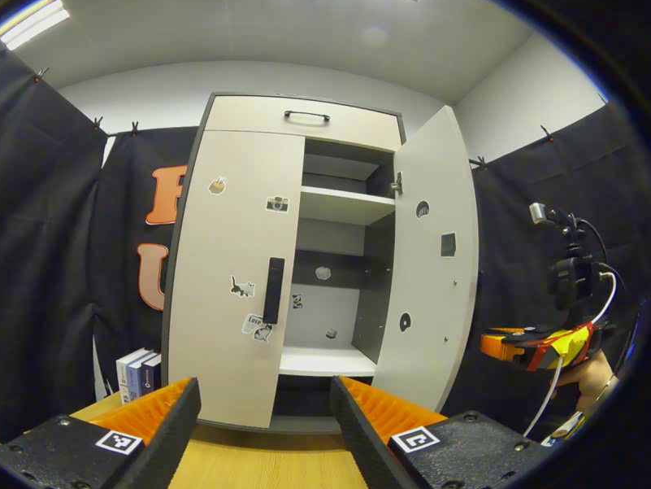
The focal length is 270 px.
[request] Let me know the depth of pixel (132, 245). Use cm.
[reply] 91.8 cm
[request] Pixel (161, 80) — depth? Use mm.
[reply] 1428 mm
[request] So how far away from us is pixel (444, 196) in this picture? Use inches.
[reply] 16.3 in
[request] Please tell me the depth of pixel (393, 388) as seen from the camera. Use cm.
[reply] 44.4 cm
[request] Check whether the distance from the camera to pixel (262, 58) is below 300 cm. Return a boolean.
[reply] true
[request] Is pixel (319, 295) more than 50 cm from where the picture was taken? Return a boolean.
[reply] true
